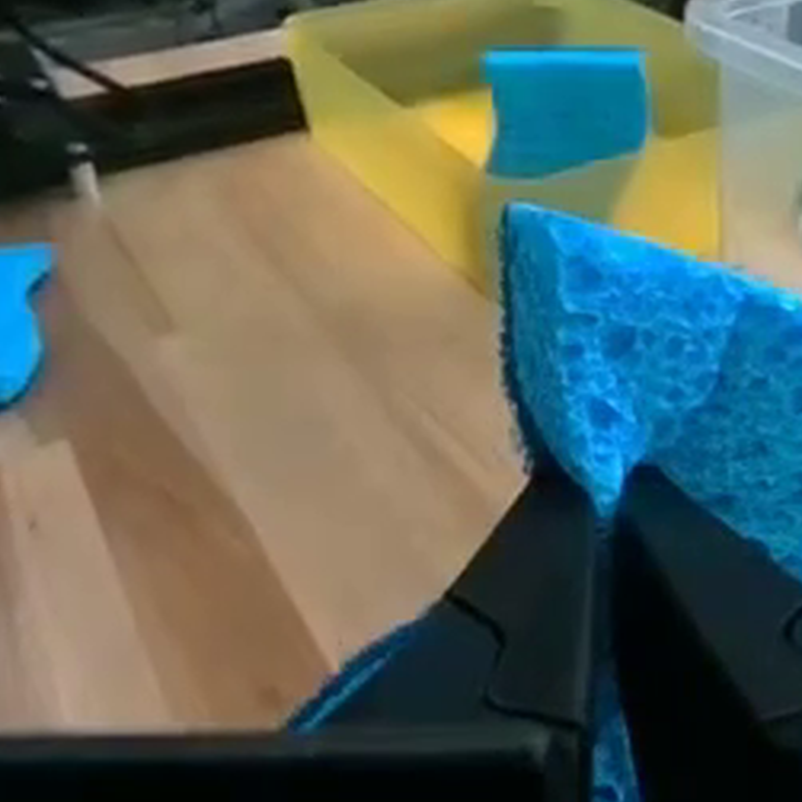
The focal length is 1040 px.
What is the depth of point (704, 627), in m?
0.070
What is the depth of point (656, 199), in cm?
44.5
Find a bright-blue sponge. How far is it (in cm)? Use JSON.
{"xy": [567, 87], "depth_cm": 39.6}
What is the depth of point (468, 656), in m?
0.066
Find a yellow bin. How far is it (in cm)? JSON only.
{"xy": [388, 52], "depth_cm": 61.0}
